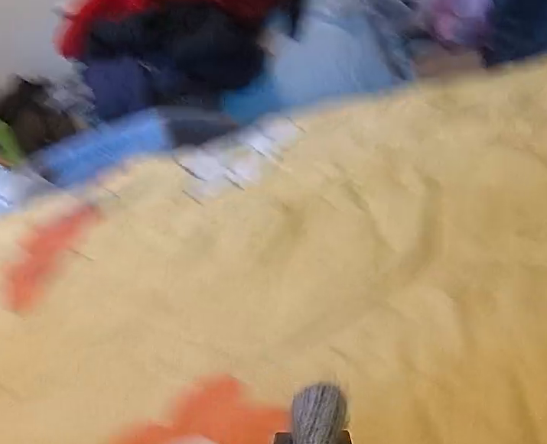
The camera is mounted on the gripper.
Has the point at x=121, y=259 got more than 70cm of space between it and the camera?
no
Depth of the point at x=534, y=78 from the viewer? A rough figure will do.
~42cm
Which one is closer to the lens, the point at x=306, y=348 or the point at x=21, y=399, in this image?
the point at x=306, y=348
